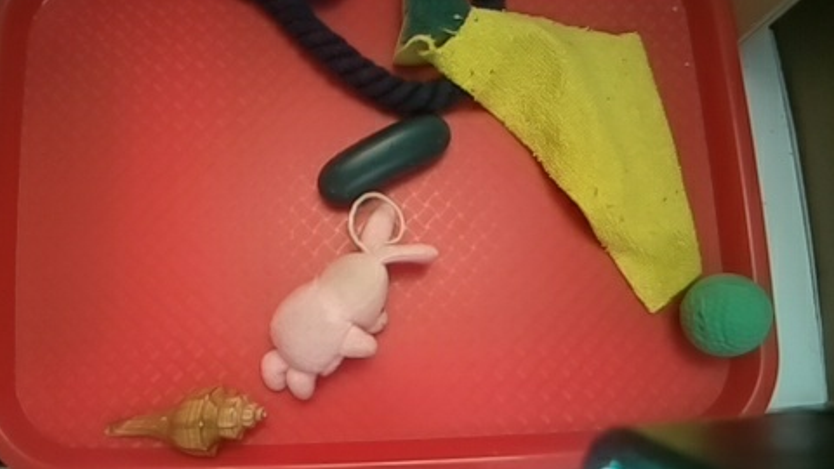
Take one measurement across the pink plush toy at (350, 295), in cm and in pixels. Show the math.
True size ≈ 11.3 cm
Opposite edges: (283, 390), (405, 220)
Apparent size = √((405 - 283)² + (390 - 220)²) = 209 px
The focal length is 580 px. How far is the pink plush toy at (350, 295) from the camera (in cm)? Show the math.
Depth = focal length × true size / apparent size = 580 × 11.3 / 209 = 31.4 cm
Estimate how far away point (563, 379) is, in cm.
31.0
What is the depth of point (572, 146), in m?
0.311
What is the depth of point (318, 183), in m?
0.319
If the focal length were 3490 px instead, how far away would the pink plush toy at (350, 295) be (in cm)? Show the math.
Depth = focal length × true size / apparent size = 3490 × 11.3 / 209 = 188.7 cm
